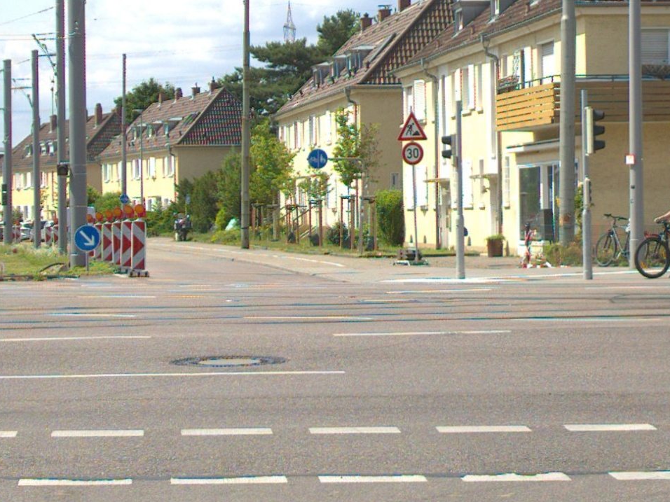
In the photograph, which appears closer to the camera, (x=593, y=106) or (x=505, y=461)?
(x=505, y=461)

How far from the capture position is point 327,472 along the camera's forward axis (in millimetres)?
11715

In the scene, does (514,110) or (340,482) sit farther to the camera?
(514,110)

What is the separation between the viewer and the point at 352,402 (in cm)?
1481

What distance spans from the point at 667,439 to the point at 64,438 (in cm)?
323

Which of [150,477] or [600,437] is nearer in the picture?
[150,477]

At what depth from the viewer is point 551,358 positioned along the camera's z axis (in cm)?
1735

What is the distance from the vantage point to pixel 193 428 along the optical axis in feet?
43.8

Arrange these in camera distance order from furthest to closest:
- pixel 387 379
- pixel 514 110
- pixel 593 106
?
pixel 514 110
pixel 593 106
pixel 387 379

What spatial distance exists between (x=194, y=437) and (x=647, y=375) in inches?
165

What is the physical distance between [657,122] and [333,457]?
37875 mm

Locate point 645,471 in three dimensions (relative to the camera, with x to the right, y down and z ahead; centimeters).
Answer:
(152, 108, 1181)

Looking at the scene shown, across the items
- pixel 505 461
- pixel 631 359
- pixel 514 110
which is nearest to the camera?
pixel 505 461

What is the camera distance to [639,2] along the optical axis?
58.8 meters

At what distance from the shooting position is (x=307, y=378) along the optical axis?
16.1 metres

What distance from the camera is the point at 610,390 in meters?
15.2

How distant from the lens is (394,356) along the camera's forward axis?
58.0 ft

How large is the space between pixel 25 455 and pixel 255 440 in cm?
127

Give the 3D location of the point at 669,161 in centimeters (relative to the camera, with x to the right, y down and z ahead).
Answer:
(827, -220, 5931)

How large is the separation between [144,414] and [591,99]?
40.7m

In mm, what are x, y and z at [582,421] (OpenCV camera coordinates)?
(1403, 965, 13687)

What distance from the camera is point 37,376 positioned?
16.4 meters

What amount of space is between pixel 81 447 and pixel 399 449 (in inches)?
65.8
